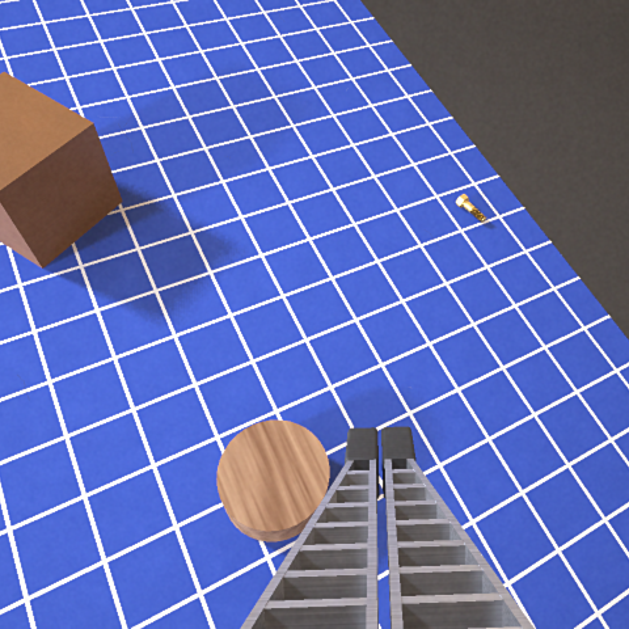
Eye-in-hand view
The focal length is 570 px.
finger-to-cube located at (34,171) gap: 0.225 m
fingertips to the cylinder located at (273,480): 0.105 m
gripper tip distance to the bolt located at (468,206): 0.243 m
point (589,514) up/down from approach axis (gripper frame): down: 0.090 m
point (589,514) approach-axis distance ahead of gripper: 0.108 m
